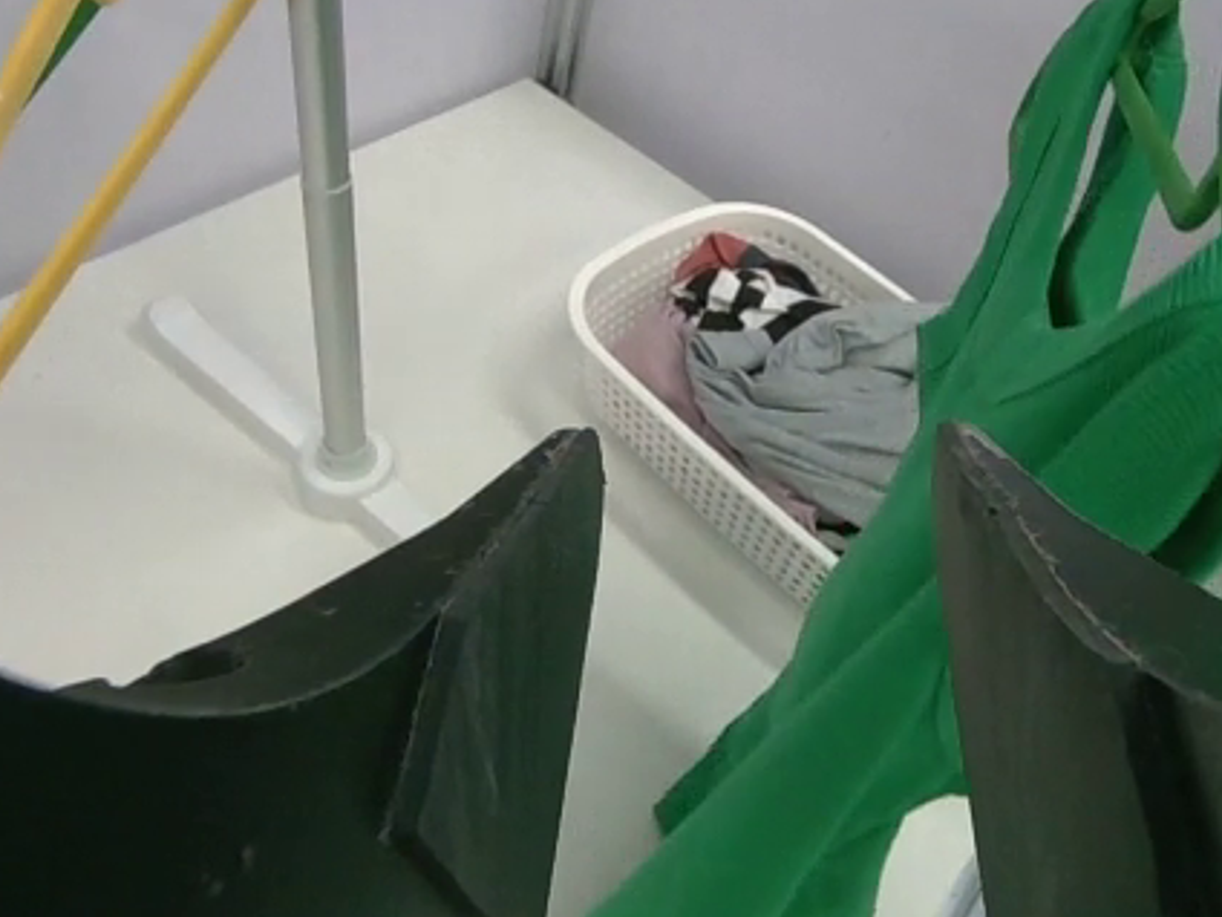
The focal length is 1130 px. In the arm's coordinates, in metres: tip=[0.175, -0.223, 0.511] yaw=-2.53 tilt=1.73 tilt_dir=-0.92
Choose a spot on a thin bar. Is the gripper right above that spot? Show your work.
Thin bar: pixel (321, 180)
Going straight down, the gripper lands: below the picture
Error right in the picture: about -0.160 m
Error up in the picture: about 0.337 m
Picture right, in the arm's axes = (cos(yaw), sin(yaw)) = (cos(-2.53), sin(-2.53)) = (-0.819, -0.574)
Picture up, in the arm's axes = (-sin(yaw), cos(yaw)) = (0.574, -0.819)
Move = error right * picture right + error up * picture up = -0.160 * (-0.819, -0.574) + 0.337 * (0.574, -0.819) = (0.324, -0.184) m
Goal = tip + move = (0.175, -0.223) + (0.324, -0.184) = (0.499, -0.407) m
Length of the move = sqrt(0.324^2 + (-0.184)^2) = 0.373 m
Lined up (within 0.02 m)? 0.373 >= 0.02, so no
